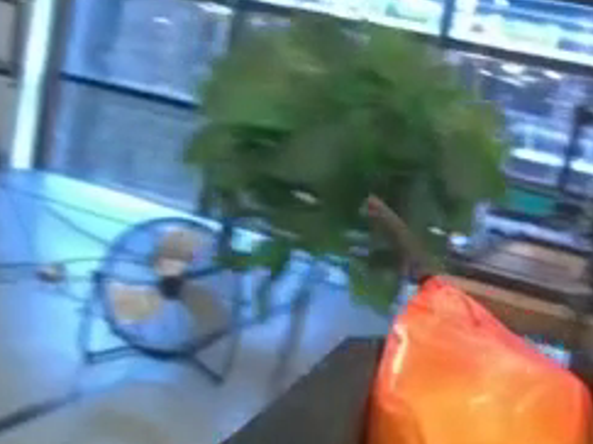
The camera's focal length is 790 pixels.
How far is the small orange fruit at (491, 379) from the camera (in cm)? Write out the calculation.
Actual size ≈ 2.3 cm
Endpoints: (374, 379), (579, 379)
Size in the image = 579 - 374 = 205 px
Depth = focal length * actual size / size in the image = 790 * 2.3 / 205 = 8.9 cm
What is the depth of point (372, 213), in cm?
44.2
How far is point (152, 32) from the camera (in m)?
5.005
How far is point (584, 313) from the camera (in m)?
1.762
